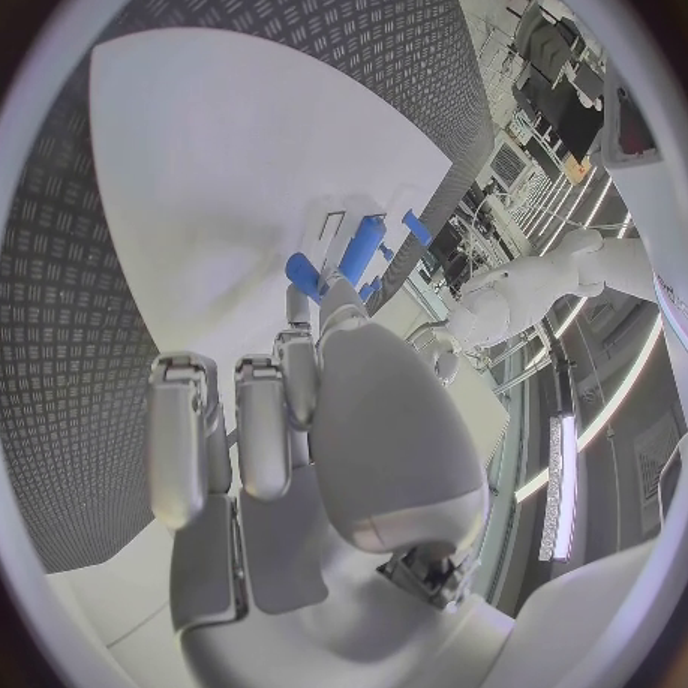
**Question:** How far away from the viewer does point (480, 299) sit?
**Answer:** About 0.305 metres.

**Question:** How far does point (429, 332) lie from the point of view of this shot?
**Answer:** About 0.379 metres.

**Question:** So how far away from us is point (486, 335) in this picture?
**Answer:** About 0.304 metres.

